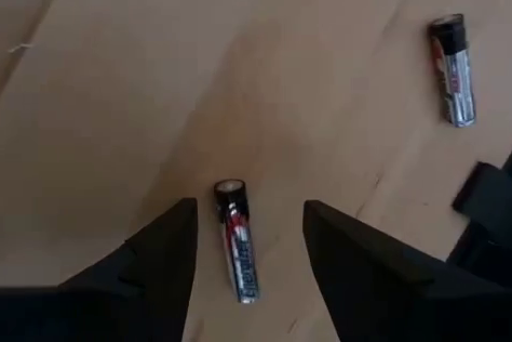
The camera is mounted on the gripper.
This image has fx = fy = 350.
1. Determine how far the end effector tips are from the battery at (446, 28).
98 mm
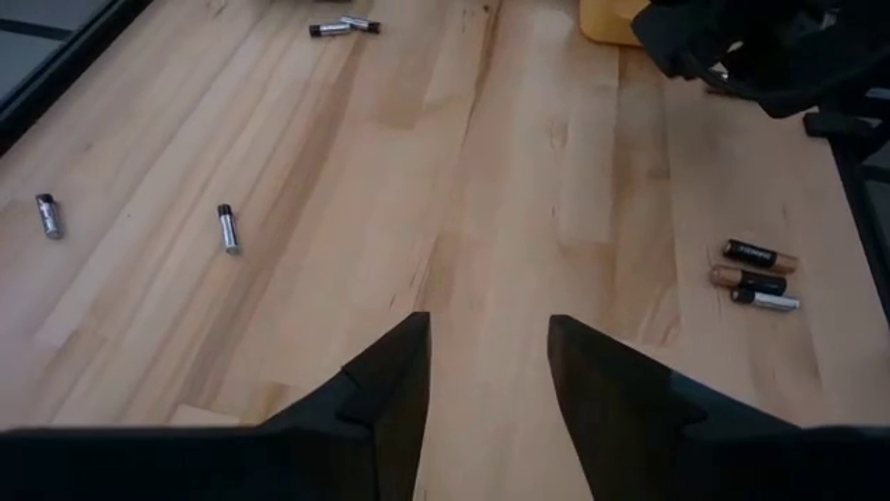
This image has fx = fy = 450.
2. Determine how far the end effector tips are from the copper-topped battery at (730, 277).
298 mm
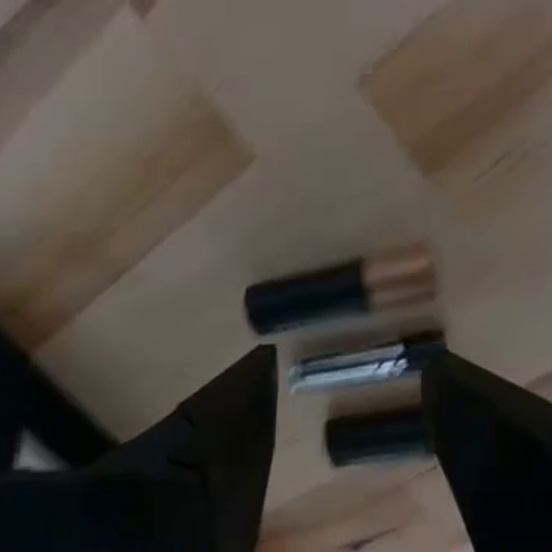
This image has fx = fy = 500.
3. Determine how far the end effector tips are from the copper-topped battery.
25 mm
